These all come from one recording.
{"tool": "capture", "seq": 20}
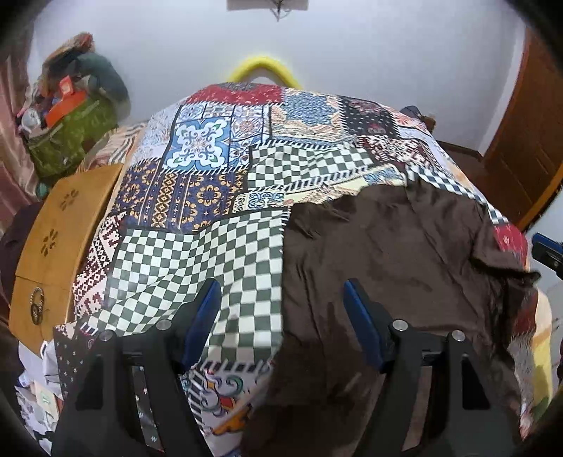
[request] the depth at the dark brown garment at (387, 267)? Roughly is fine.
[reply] 175 millimeters
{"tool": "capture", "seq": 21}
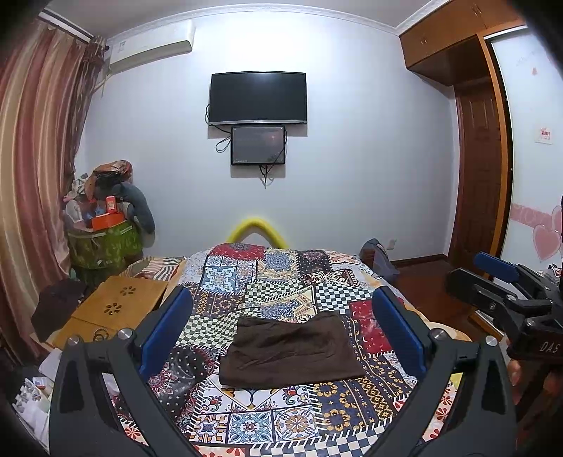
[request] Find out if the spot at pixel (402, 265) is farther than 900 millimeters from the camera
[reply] yes
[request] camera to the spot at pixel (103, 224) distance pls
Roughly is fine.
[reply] 1127 millimeters
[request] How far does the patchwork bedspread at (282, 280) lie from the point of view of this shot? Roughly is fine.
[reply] 806 millimeters
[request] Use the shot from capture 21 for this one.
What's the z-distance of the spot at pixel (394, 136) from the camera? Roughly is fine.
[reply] 1652 millimeters
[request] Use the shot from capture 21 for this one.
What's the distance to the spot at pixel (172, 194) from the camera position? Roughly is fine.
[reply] 1584 millimeters
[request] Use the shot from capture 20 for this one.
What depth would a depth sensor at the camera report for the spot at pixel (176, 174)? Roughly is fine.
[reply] 360 millimeters
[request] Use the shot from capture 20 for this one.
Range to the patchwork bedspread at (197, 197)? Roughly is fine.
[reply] 350 millimeters
